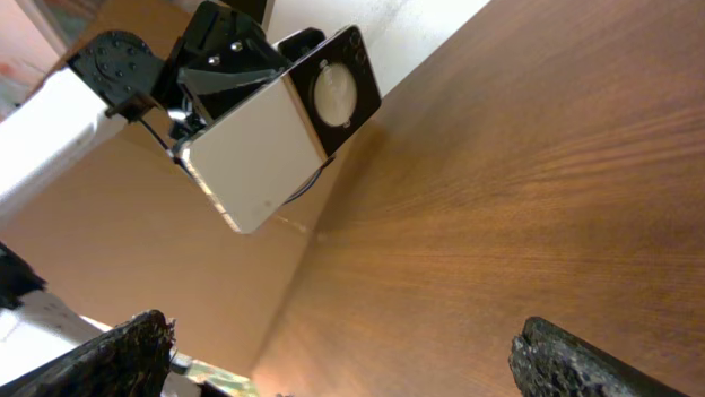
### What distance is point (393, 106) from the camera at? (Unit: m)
0.874 meters.

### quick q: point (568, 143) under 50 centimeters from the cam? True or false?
True.

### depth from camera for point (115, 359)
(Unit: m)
0.073 meters.

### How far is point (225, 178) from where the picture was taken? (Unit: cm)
21.9 centimeters.

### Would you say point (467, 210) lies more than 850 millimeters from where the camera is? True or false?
False.

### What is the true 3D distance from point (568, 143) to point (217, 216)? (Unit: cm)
85.0 centimeters.

